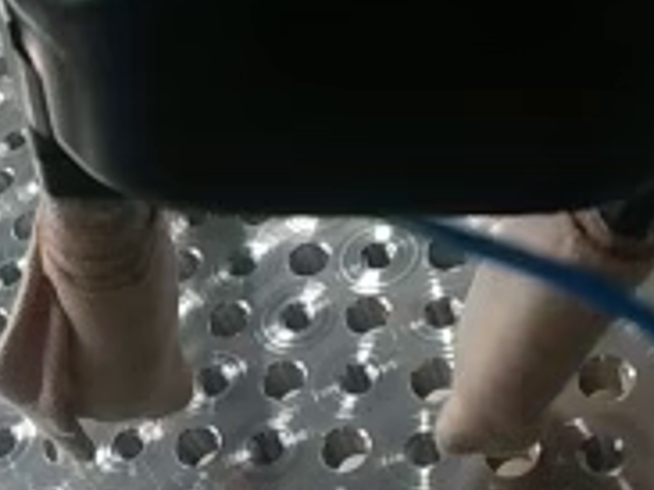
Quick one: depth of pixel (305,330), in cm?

20.4

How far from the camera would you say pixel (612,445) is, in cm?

17.2

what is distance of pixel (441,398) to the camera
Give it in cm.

18.6

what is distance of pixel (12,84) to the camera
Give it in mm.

282

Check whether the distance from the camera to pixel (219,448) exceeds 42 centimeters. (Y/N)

N

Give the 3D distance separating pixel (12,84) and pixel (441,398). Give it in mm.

155

